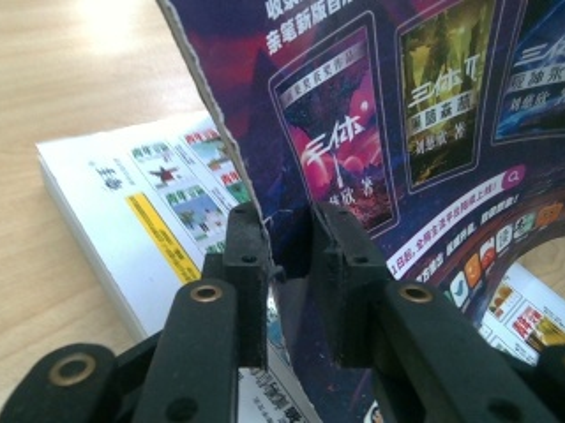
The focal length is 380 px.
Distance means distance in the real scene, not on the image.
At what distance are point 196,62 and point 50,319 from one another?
0.438 ft

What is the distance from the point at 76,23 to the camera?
303 millimetres

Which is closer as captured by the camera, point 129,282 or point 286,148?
point 286,148

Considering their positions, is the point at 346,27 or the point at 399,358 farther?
the point at 346,27

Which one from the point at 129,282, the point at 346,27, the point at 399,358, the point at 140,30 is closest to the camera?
the point at 399,358

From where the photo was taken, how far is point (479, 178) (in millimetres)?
164

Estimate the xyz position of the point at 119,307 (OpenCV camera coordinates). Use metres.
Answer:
(-0.069, 0.041, 0.156)

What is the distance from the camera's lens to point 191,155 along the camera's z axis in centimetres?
20.3

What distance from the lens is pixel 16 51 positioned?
259 millimetres

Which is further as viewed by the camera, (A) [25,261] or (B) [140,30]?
(B) [140,30]

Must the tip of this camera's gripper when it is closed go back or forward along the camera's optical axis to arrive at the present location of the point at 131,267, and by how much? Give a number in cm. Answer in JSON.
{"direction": "forward", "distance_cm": 3.7}

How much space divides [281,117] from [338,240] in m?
0.030

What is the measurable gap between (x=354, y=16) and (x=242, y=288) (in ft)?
0.216

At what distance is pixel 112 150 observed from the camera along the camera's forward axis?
0.190 m

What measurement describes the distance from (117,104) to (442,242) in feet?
0.698

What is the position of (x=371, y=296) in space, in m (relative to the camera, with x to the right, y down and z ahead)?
(0.017, 0.017, 0.077)

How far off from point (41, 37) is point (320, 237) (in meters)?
0.305

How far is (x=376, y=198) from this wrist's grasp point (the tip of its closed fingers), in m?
0.034

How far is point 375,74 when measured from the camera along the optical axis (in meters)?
0.099

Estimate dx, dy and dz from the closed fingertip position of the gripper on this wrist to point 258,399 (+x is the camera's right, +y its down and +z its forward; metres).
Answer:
(-0.009, 0.060, 0.022)

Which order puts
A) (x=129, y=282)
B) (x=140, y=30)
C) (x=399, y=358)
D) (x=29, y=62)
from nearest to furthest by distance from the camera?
(x=399, y=358) < (x=129, y=282) < (x=29, y=62) < (x=140, y=30)

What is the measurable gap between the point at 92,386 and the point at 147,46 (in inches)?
12.34

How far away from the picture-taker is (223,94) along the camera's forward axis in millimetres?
76

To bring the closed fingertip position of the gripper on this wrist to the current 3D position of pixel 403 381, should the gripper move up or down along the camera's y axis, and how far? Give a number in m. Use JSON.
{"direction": "down", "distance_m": 0.023}

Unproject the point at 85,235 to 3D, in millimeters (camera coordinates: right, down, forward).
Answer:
(-85, 10, 158)

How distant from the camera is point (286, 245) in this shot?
9.6 centimetres

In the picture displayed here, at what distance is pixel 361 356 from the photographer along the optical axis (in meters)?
0.081
